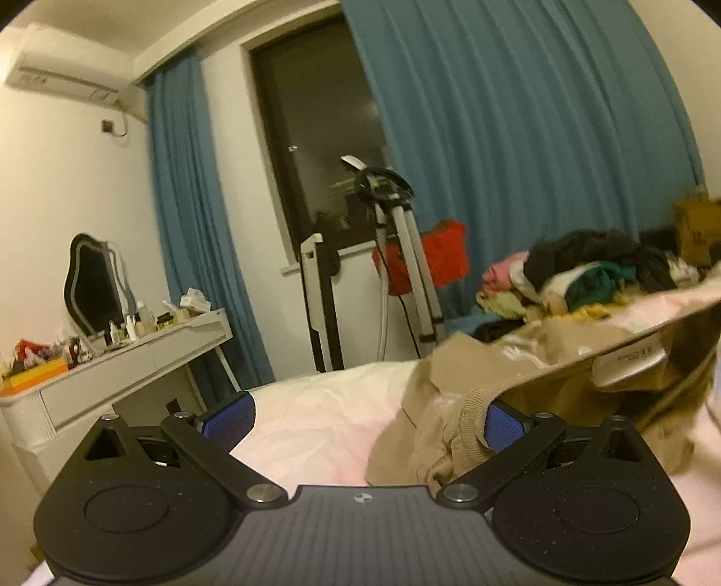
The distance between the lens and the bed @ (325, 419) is 0.43 meters.
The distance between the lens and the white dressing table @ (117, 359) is 0.92 meters.
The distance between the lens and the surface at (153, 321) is 1.38 meters.
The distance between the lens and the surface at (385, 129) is 1.28 meters.
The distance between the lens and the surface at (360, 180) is 0.91 meters.
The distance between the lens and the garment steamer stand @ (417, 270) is 0.99 meters.
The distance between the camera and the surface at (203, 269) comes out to 1.64 meters.
